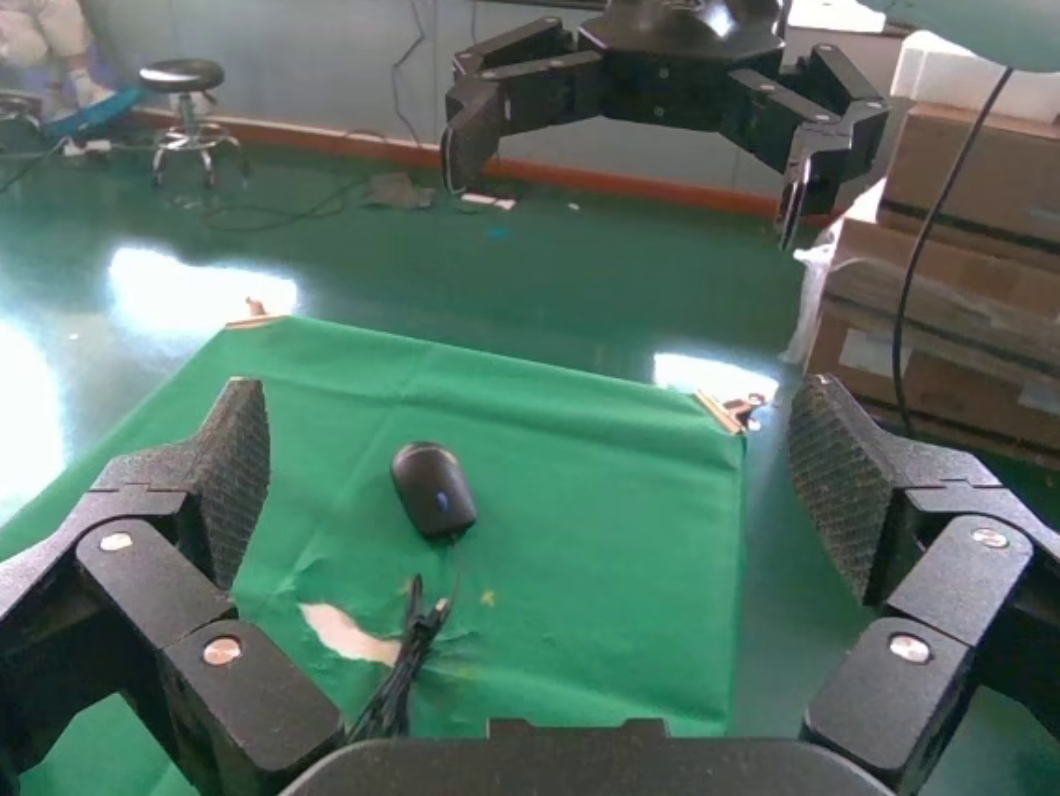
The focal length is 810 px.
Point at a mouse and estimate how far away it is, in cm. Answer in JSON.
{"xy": [433, 485], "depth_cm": 71.7}
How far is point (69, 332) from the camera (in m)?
2.53
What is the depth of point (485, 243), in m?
3.13
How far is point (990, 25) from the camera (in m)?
0.51
